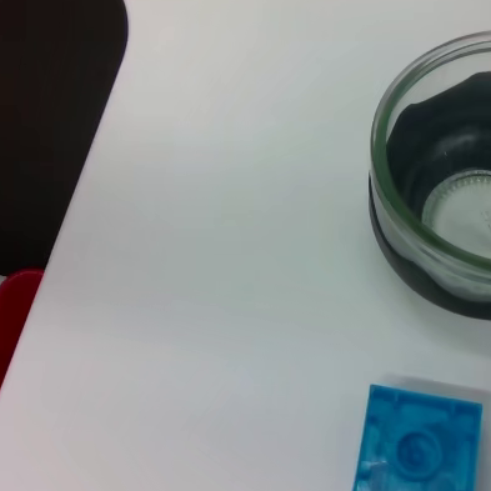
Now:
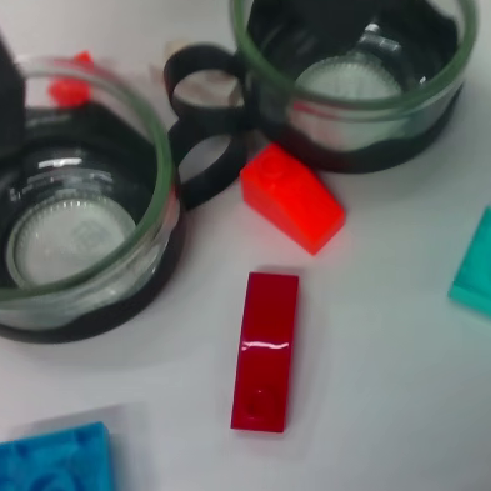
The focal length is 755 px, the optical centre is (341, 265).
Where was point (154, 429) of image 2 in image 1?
out of view
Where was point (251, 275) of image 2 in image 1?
out of view
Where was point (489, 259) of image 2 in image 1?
out of view
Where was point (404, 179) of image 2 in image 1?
out of view
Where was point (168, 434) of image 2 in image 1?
out of view
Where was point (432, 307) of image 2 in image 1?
out of view
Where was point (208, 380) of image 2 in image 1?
out of view
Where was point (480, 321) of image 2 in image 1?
out of view
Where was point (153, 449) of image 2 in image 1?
out of view
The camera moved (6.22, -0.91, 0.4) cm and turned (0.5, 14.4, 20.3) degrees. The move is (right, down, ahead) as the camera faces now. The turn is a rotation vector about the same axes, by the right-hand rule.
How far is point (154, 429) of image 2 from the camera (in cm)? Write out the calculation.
Match in image 1: out of view, so can't triangulate
Estimated depth ~ 21.7 cm
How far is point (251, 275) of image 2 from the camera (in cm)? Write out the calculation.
Match in image 1: out of view, so can't triangulate
Estimated depth ~ 22.4 cm
